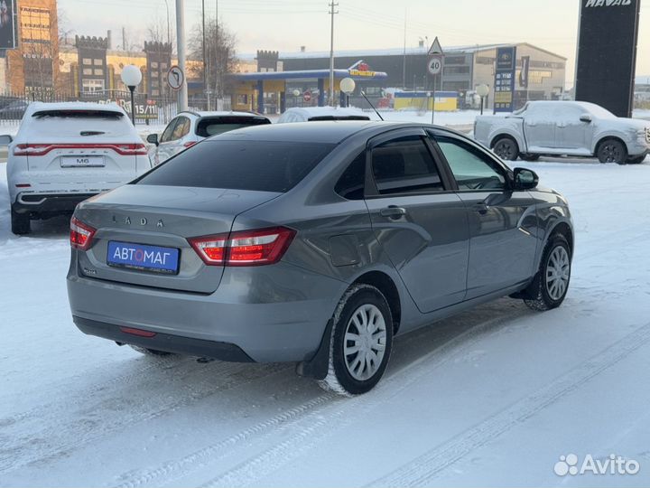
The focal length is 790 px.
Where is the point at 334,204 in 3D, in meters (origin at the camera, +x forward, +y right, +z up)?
(4.28, 0.05, 0.21)

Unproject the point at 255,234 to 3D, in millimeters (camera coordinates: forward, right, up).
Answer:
(3869, -337, 46)

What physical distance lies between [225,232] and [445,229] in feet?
5.47

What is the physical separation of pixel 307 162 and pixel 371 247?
611 millimetres

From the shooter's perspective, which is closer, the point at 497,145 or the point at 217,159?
the point at 217,159

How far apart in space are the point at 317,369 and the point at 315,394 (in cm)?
39

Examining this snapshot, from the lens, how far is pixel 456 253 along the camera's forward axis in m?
5.07

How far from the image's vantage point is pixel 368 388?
4484 mm

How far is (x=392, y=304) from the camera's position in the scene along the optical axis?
15.4 feet

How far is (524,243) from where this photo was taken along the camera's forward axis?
585cm

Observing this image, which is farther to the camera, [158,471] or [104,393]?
[104,393]

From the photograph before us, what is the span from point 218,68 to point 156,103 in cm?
1938

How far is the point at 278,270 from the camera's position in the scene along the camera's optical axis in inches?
154

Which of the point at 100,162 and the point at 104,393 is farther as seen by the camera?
the point at 100,162

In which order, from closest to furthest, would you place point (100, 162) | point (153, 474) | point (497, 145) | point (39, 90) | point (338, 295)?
point (153, 474), point (338, 295), point (100, 162), point (497, 145), point (39, 90)

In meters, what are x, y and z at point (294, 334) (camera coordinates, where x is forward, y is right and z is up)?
(4.01, -0.15, -0.46)

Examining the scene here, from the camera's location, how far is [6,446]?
3.79 metres

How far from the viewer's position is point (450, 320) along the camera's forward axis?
607 cm

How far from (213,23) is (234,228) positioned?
65615mm

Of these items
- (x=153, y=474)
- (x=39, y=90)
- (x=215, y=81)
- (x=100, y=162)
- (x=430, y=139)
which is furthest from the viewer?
(x=215, y=81)

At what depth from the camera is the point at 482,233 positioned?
17.6 feet

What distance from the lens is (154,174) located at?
16.1 feet

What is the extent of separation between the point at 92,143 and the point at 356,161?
237 inches
